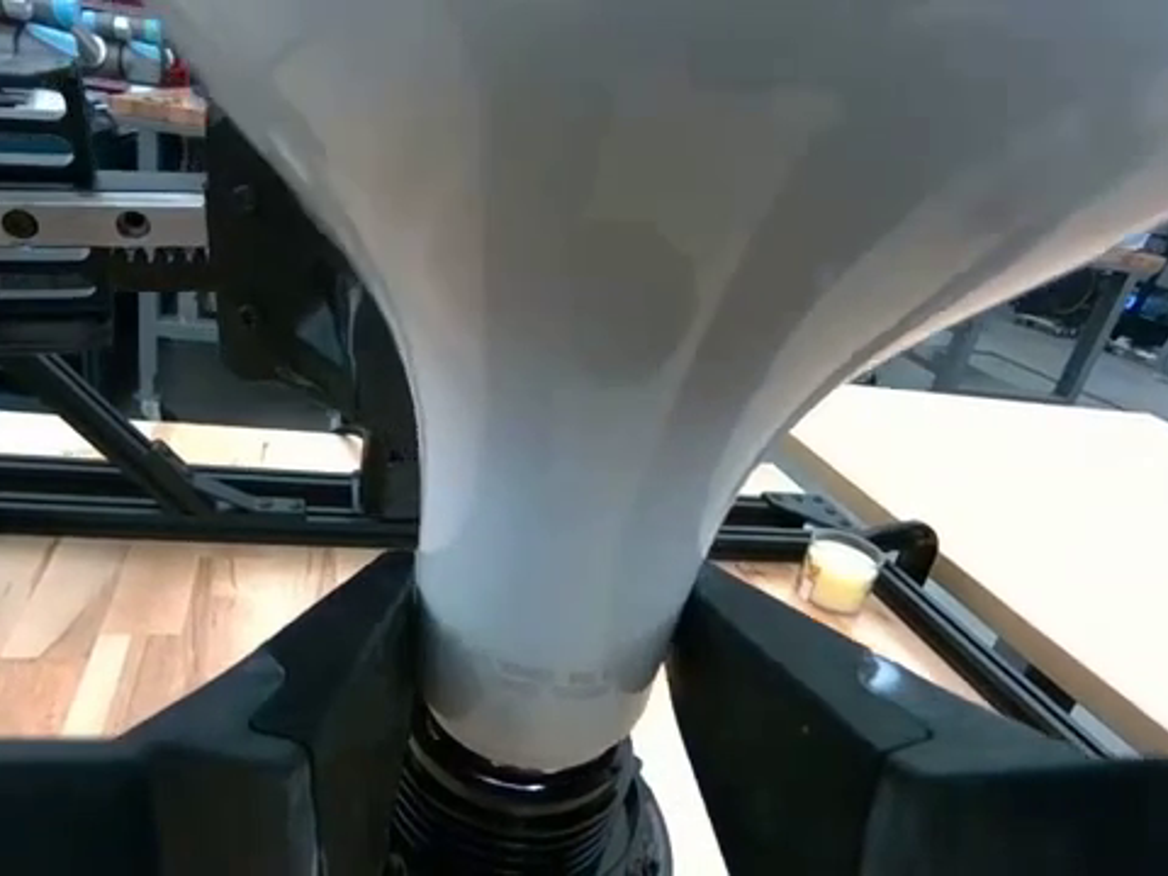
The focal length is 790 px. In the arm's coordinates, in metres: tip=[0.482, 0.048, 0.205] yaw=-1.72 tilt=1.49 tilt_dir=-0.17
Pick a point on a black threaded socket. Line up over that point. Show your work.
Black threaded socket: pixel (512, 806)
Going straight down, the gripper lands: below the image
Offset right in the image ≈ -0.002 m
Offset up in the image ≈ -0.022 m, after correcting for the viewing angle (in raw pixels, the point is above the landing spot)
Image right, in the arm's axes = (cos(yaw), sin(yaw)) = (cos(-1.72), sin(-1.72)) = (-0.149, -0.989)
Image up, in the arm's axes = (-sin(yaw), cos(yaw)) = (0.989, -0.149)
Move = offset right × image right + offset up × image up = -0.002 × (-0.149, -0.989) + (-0.022) × (0.989, -0.149) = (-0.021, 0.005) m
Target = tip + move = (0.482, 0.048) + (-0.021, 0.005) = (0.461, 0.053) m
Distance to move = √((-0.021)² + 0.005²) = 0.022 m
Lined up before the move (within 0.02 m)? 0.022 ≥ 0.02, so no
